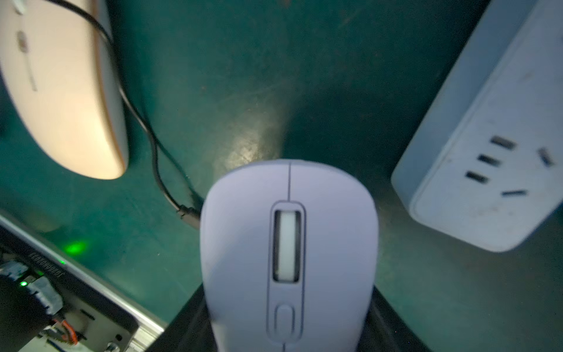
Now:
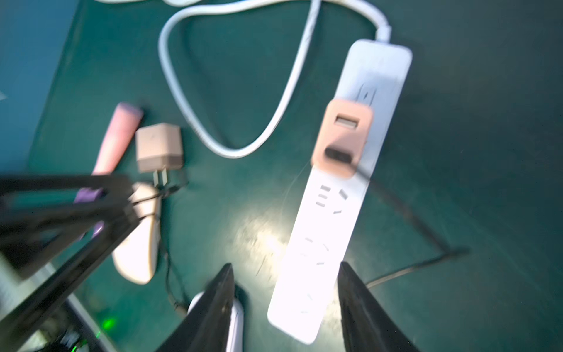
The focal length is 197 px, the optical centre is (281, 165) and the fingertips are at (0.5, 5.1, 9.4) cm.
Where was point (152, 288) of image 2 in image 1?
[132, 189]
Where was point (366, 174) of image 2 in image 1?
out of view
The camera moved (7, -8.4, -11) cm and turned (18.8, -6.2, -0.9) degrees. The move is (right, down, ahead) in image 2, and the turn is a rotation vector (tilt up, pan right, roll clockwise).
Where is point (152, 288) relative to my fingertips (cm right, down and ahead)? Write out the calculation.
Match in image 1: (132, 189)
Lens distortion: small, but non-square pixels can throw off triangulation
Depth by eye ≈ 24.7 cm
Right of the camera ≈ -16.1 cm
Down from the camera ≈ 14.4 cm
Offset = (right, down, depth) - fingertips = (-16.1, 14.4, 24.7) - (0.5, 5.1, 9.4) = (-16.6, 9.3, 15.3) cm
Would the fingertips close on that exact spot? no
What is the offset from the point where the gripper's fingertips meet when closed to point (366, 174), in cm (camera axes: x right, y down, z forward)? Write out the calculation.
Match in image 1: out of view, so can't triangulate
Depth by eye ≈ 14.8 cm
Right of the camera = (x - centre x) × depth / focal length = (366 - 281) × 14.8 / 197 = 6.4 cm
Down from the camera = (y - centre y) × depth / focal length = (174 - 165) × 14.8 / 197 = 0.7 cm
Offset = (right, down, depth) - fingertips = (6.4, 0.7, 14.8) - (0.5, 5.1, 9.4) = (5.9, -4.4, 5.4) cm
Would the fingertips close on that exact spot? no
